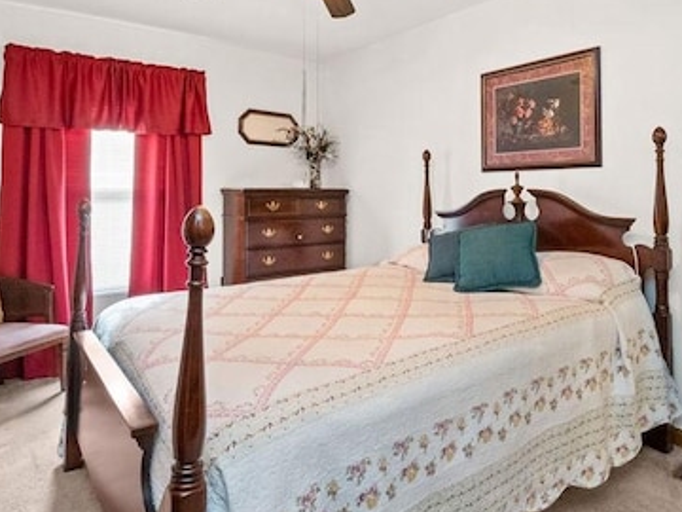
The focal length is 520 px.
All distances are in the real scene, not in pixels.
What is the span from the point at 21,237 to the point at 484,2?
11.7 ft

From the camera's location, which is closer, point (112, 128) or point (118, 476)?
point (118, 476)

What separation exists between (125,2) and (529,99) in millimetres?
2782

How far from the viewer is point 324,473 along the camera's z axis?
53.0 inches

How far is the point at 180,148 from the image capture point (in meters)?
4.19

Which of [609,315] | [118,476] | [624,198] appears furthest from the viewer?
[624,198]

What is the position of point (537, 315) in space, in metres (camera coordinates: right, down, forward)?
(0.81, 0.24, 2.12)

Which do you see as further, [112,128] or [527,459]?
[112,128]

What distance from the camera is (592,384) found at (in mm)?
2176

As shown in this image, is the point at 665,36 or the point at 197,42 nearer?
the point at 665,36

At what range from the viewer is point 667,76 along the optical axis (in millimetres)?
2551

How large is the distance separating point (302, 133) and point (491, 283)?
2.76 metres

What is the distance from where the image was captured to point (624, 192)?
2.80 m

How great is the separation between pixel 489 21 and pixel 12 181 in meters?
3.42

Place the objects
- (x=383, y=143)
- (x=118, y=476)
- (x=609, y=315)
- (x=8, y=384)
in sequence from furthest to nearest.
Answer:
(x=383, y=143) > (x=8, y=384) > (x=609, y=315) > (x=118, y=476)

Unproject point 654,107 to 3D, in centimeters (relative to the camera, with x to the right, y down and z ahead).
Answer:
(166, -79, 262)

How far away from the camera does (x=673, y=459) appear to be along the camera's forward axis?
2.52 metres

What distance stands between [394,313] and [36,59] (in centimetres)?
314

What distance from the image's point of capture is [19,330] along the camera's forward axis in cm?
327

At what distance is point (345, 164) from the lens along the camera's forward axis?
475cm

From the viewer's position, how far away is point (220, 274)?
175 inches

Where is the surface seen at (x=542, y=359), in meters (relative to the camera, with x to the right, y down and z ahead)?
(0.76, 0.38, 1.95)

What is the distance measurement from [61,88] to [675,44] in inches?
152
